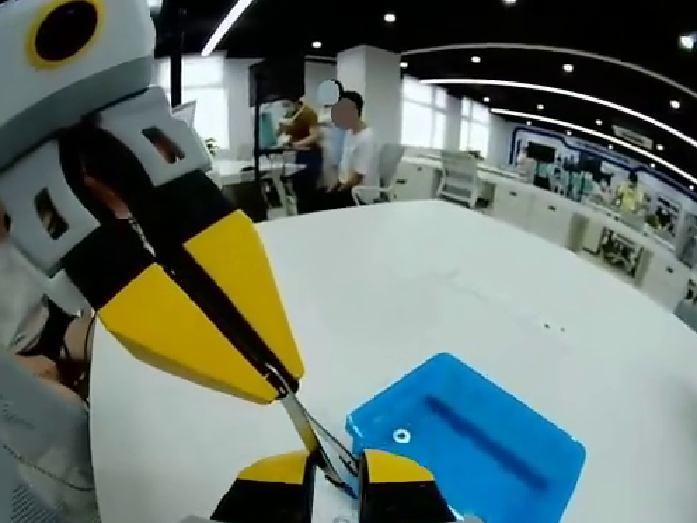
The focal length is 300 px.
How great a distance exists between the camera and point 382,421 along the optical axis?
0.22 m

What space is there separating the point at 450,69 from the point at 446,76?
328mm

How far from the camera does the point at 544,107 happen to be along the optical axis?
13.261ft

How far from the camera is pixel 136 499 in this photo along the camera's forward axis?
131 millimetres

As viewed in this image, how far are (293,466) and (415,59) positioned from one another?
5.01 meters

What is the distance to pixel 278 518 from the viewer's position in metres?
0.05

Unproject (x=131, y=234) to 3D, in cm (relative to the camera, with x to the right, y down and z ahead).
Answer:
(-5.8, -0.9, 6.4)

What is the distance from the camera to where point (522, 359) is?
322 millimetres

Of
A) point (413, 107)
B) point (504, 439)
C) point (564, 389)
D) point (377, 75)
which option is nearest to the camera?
point (504, 439)

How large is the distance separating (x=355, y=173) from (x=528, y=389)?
189.6cm

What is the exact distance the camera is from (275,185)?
2190 mm

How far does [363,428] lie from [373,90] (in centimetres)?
407.8

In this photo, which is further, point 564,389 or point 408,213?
point 408,213

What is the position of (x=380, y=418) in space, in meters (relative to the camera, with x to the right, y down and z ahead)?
(0.028, 0.127, 0.217)

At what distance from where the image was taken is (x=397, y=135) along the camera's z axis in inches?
156.29

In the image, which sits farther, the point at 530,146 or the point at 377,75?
the point at 530,146

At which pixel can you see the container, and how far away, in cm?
(470, 456), 20.1 cm

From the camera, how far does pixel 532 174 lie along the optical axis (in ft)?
12.90
